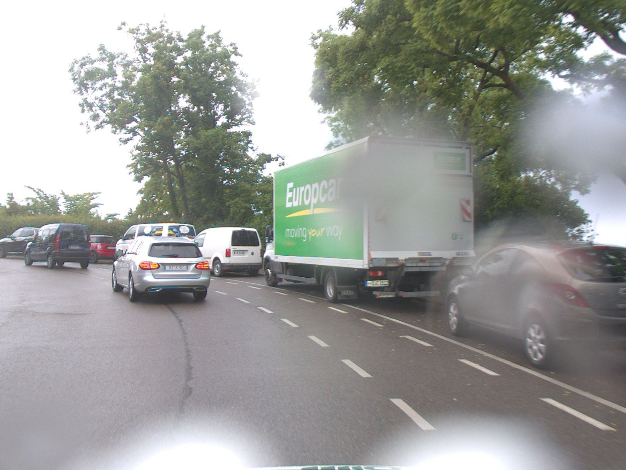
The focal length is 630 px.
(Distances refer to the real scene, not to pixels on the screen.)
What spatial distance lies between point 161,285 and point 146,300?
481 millimetres

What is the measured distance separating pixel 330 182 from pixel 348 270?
6.45ft

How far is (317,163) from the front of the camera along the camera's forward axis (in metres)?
15.3

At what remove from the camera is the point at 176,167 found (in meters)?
40.7

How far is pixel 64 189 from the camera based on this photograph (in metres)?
48.4

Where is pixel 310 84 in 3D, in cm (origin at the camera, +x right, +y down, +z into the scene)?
(-6, -383, 1687)

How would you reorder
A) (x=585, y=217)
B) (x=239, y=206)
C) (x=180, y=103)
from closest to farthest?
(x=585, y=217) → (x=239, y=206) → (x=180, y=103)

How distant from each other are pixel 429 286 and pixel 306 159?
454 centimetres

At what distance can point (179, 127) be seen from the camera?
36022 mm

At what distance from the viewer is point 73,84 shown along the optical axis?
3622 cm

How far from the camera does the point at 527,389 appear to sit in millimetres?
6668

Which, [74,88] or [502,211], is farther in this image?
[74,88]

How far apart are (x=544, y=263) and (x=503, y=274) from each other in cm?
109

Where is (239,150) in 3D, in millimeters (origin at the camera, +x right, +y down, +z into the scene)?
(-3843, -4215, 32931)

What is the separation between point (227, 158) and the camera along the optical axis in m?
32.5

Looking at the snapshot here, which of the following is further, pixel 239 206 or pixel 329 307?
pixel 239 206

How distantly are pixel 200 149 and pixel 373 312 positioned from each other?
68.1ft

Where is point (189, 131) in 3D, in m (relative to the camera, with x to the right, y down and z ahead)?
(-6.58, -5.22, 33.61)

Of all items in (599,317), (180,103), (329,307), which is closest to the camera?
(599,317)

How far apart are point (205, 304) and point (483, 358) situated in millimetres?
7425

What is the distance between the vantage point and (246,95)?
35252 mm

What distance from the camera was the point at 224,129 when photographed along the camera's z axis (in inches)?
1271

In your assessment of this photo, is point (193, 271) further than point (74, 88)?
No
